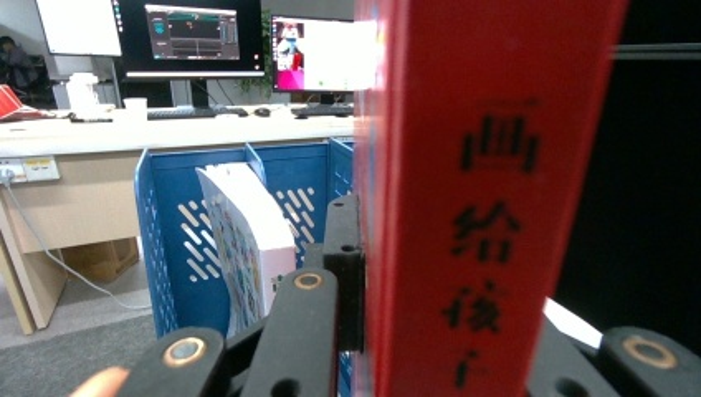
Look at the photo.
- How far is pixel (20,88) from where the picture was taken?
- 3.89 m.
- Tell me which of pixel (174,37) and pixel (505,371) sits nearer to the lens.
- Pixel (505,371).
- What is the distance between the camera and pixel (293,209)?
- 0.38 m.
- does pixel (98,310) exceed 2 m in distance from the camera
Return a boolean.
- False
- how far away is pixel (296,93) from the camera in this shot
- 1.91 m.
